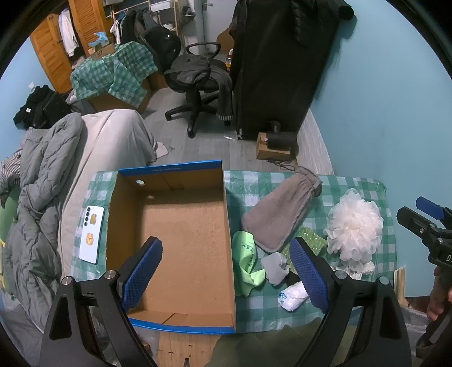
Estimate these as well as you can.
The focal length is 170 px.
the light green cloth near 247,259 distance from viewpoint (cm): 30.0
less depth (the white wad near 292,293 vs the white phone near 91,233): white wad
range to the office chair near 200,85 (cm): 94.6
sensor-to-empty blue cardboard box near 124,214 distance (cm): 33.2
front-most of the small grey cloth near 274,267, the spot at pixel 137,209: small grey cloth near 274,267
